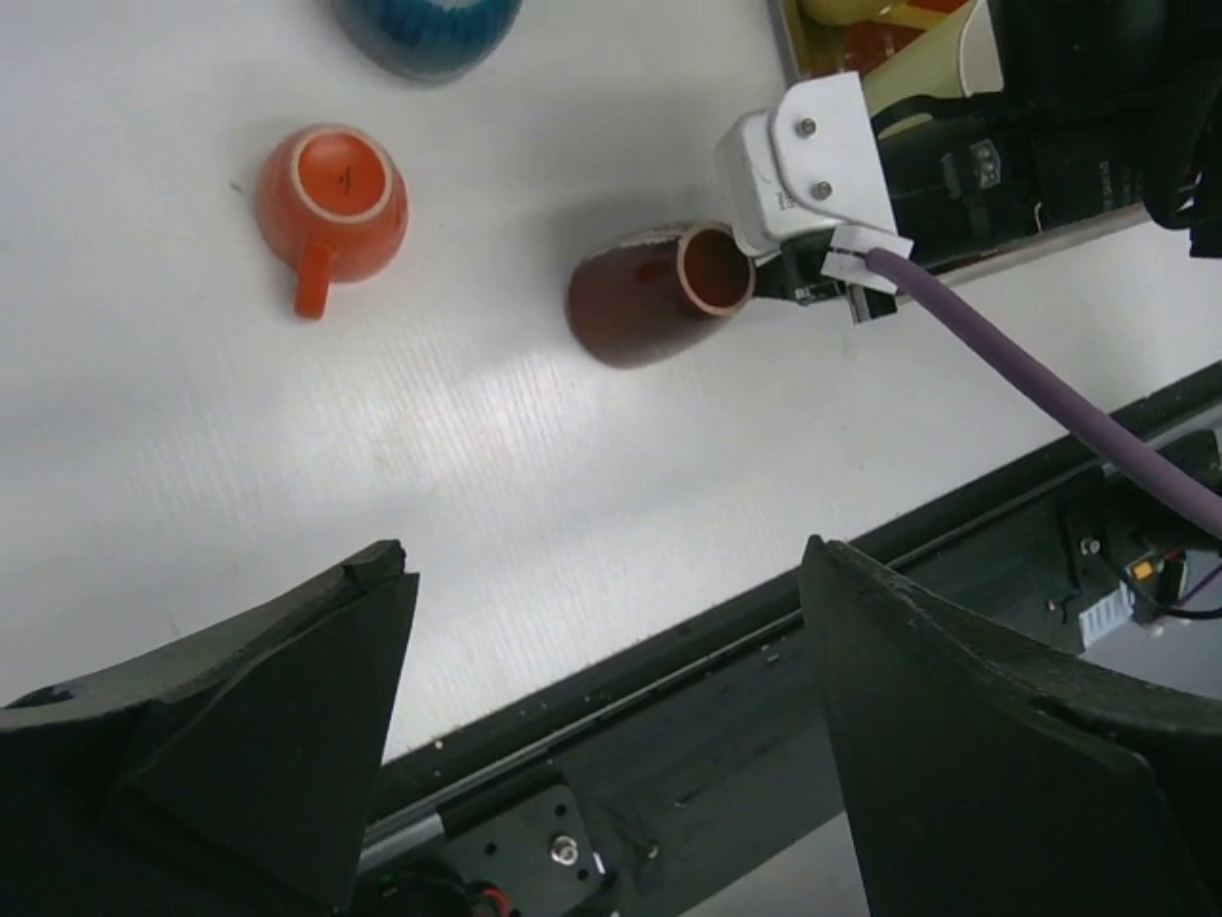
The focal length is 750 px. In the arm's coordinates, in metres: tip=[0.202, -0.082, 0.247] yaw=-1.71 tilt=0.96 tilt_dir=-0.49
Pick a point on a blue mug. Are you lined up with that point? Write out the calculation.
Blue mug: pixel (426, 39)
Going straight down, the gripper lands at: (404, 502)
Error right in the picture ≈ 0.001 m
Error up in the picture ≈ 0.195 m
Picture right, in the arm's axes = (cos(yaw), sin(yaw)) = (cos(-1.71), sin(-1.71)) = (-0.139, -0.990)
Picture up, in the arm's axes = (-sin(yaw), cos(yaw)) = (0.990, -0.139)
Move = error right × picture right + error up × picture up = 0.001 × (-0.139, -0.990) + 0.195 × (0.990, -0.139) = (0.193, -0.028) m
New position = tip + move = (0.202, -0.082) + (0.193, -0.028) = (0.395, -0.110) m
Length of the move = √(0.193² + (-0.028)²) = 0.195 m
Lined up (within 0.02 m)? 0.195 ≥ 0.02, so no
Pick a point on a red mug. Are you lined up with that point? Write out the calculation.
Red mug: pixel (333, 191)
Going straight down, the gripper lands at: (404, 502)
Error right in the picture ≈ -0.037 m
Error up in the picture ≈ 0.125 m
Picture right, in the arm's axes = (cos(yaw), sin(yaw)) = (cos(-1.71), sin(-1.71)) = (-0.139, -0.990)
Picture up, in the arm's axes = (-sin(yaw), cos(yaw)) = (0.990, -0.139)
Move = error right × picture right + error up × picture up = -0.037 × (-0.139, -0.990) + 0.125 × (0.990, -0.139) = (0.129, 0.019) m
New position = tip + move = (0.202, -0.082) + (0.129, 0.019) = (0.331, -0.063) m
Length of the move = √(0.129² + 0.019²) = 0.130 m
Lined up (within 0.02 m)? 0.130 ≥ 0.02, so no
